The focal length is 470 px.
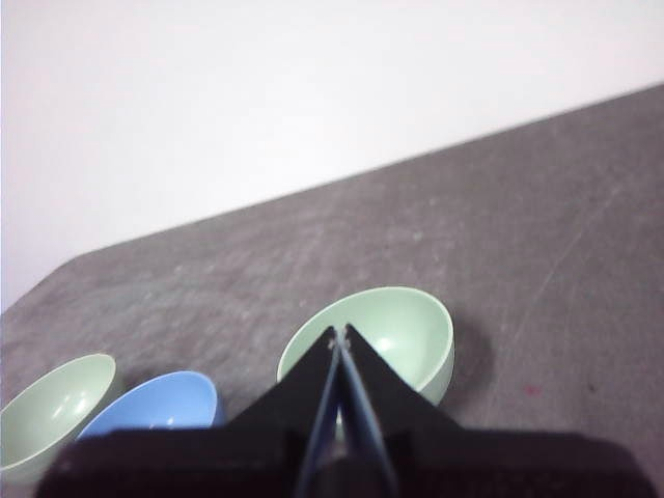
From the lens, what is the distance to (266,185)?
87.8cm

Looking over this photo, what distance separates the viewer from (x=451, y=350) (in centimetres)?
31.5

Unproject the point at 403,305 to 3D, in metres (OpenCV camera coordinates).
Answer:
(0.052, 0.048, 0.390)

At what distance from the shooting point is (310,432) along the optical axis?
79 millimetres

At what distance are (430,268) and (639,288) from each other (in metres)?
0.189

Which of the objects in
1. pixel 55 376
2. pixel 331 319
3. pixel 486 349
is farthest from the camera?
pixel 55 376

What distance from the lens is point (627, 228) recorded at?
1.407 ft

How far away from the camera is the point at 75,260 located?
40.64 inches

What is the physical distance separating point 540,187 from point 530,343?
25.4 centimetres

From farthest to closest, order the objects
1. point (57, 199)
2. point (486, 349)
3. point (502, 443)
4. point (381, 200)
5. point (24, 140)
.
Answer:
point (57, 199) → point (24, 140) → point (381, 200) → point (486, 349) → point (502, 443)

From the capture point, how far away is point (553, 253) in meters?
0.438

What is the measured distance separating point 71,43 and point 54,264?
50.9 centimetres

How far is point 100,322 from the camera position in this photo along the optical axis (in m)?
0.699

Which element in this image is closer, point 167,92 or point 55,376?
point 55,376

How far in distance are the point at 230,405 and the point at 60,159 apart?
738 millimetres

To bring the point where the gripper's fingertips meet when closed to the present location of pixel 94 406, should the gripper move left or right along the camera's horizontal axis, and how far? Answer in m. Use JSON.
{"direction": "left", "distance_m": 0.212}

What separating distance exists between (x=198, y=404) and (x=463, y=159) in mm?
508

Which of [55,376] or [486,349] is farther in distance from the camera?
[55,376]

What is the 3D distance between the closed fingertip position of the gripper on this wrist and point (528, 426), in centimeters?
22.7

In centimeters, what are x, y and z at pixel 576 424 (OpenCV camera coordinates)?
(14.7, 11.0, 29.2)

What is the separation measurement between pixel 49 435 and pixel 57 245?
0.686 m

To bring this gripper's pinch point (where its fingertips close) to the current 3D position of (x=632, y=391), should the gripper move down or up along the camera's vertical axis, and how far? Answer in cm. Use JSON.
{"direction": "down", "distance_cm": 6.5}

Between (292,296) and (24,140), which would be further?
(24,140)

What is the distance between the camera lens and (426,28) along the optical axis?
0.694 m

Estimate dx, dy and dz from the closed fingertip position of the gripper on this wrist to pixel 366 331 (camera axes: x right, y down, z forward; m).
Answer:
(0.023, 0.048, 0.275)

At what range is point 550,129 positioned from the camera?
2.228ft

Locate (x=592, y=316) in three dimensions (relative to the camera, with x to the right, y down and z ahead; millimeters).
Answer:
(192, 53, 358)
